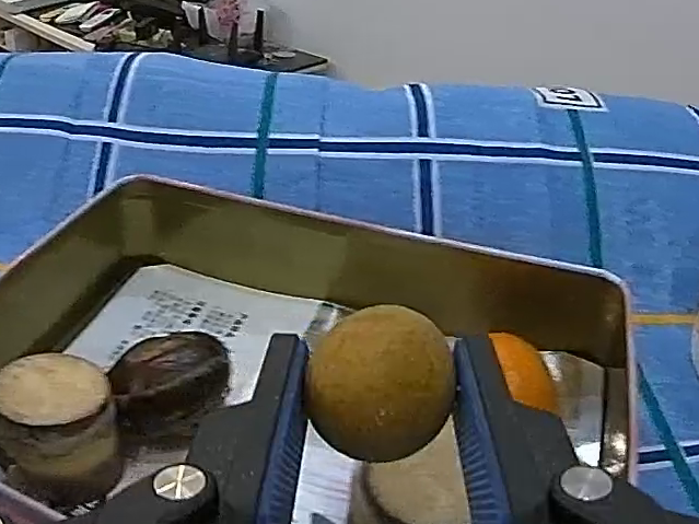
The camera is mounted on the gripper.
Question: What's the camera depth reading for the small tan round fruit located at column 381, row 383, in cm?
Answer: 10.5 centimetres

Question: Grasp planning: width of the small tan round fruit located at column 381, row 383, in cm?
Answer: 2.5 centimetres

